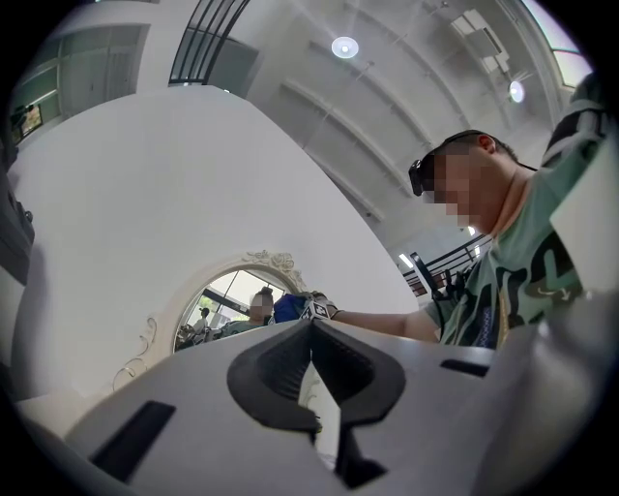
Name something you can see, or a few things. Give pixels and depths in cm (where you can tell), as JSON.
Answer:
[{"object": "mirror", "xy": [226, 302]}, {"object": "cloth", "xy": [289, 308], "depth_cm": 53.8}]

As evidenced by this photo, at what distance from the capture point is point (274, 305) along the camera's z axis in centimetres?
56.2

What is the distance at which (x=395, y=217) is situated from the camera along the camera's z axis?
17.428ft

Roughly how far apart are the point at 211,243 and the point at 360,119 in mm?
5374

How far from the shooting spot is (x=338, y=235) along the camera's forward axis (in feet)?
3.546

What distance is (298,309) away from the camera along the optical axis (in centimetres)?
53.5

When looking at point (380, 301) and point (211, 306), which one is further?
point (380, 301)

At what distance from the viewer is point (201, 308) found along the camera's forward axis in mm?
405

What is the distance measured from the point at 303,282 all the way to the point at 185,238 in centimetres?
50.6

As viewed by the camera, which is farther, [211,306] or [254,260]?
[254,260]

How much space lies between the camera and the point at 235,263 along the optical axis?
51.1cm

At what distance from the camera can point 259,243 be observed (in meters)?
0.628

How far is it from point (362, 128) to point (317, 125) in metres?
1.412

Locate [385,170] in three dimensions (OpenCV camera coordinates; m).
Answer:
(2.652, -2.741, 4.409)

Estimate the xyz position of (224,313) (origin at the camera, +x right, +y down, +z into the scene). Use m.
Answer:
(-0.302, 0.232, 0.454)

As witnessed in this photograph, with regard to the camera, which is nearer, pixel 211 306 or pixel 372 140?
pixel 211 306

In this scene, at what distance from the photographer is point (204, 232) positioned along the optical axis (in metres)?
0.492

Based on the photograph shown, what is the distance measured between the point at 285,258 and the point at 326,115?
16.558 ft
